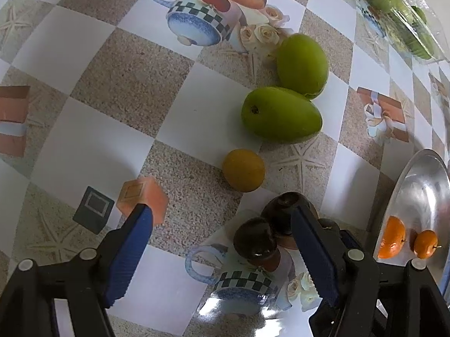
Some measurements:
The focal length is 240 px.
Tell me the width of the small yellow-brown fruit in the real world.
3 cm
Guess how far the plum is from the lens.
13 cm
The small yellow-brown fruit at [243, 170] and the plum at [255, 241]: distance?
4 cm
